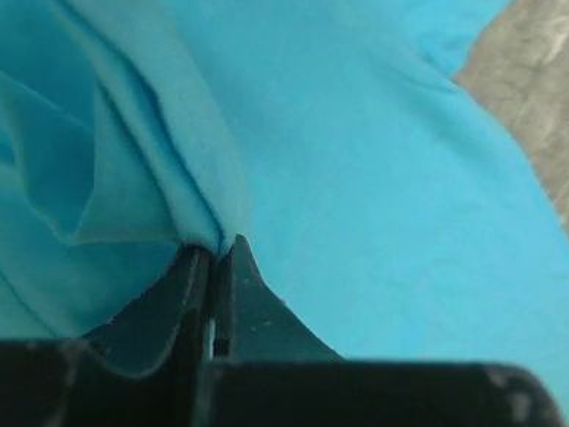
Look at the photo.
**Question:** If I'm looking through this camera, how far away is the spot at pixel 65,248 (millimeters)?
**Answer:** 193

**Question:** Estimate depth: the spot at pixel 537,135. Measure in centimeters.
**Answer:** 34.5

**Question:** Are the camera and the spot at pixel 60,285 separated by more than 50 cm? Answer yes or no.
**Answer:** No

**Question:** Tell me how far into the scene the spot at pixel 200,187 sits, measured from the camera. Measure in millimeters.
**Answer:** 136

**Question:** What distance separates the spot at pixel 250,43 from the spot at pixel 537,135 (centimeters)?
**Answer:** 21.0

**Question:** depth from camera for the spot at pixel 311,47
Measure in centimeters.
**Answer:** 22.9

